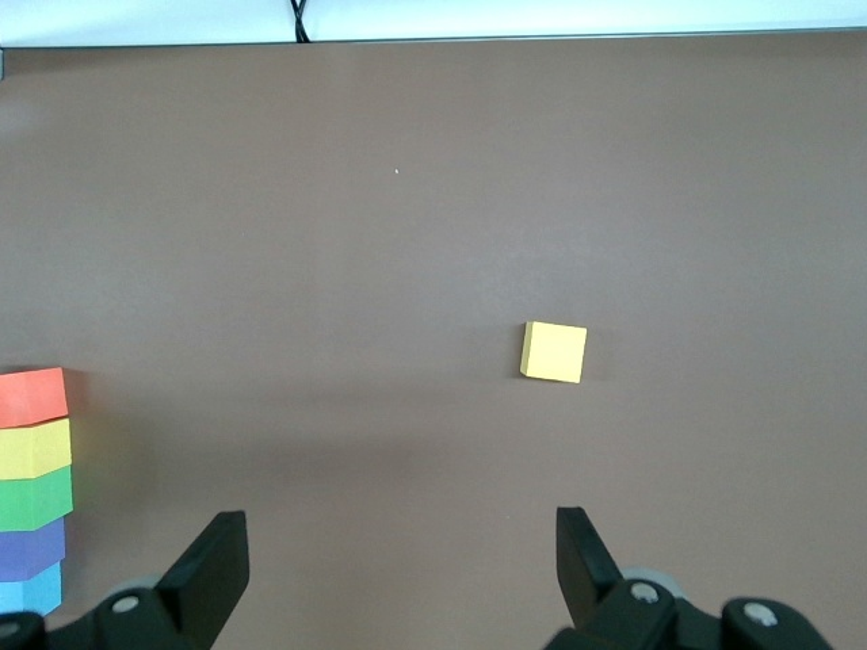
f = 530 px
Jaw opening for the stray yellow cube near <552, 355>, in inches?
2.7 in, roughly.
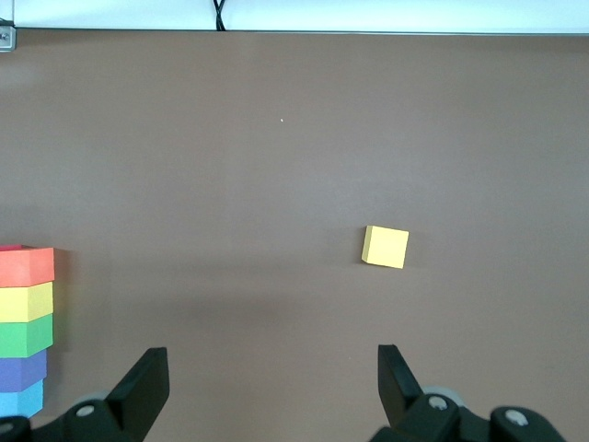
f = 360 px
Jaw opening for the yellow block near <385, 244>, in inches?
2.6 in, roughly.
